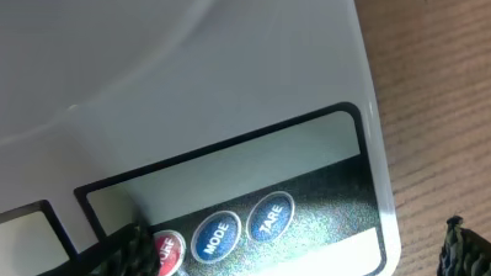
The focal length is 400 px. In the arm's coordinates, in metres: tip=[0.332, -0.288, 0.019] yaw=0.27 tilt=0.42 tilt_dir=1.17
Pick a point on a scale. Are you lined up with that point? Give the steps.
Scale: pixel (91, 121)
Going straight down, the gripper lands at: (287, 235)
Gap right in the image ≈ -0.044 m
Gap up in the image ≈ 0.033 m
Image right, in the arm's axes = (cos(yaw), sin(yaw)) = (cos(0.27), sin(0.27)) = (0.964, 0.267)
Image up, in the arm's axes = (-sin(yaw), cos(yaw)) = (-0.267, 0.964)
Move = gap right · image right + gap up · image up = -0.044 · (0.964, 0.267) + 0.033 · (-0.267, 0.964) = (-0.051, 0.020) m
Target = tip + move = (0.332, -0.288) + (-0.051, 0.020) = (0.281, -0.268) m
Length of the move = √((-0.051)² + 0.020²) = 0.055 m
Lined up (within 0.02 m)? 0.055 ≥ 0.02, so no
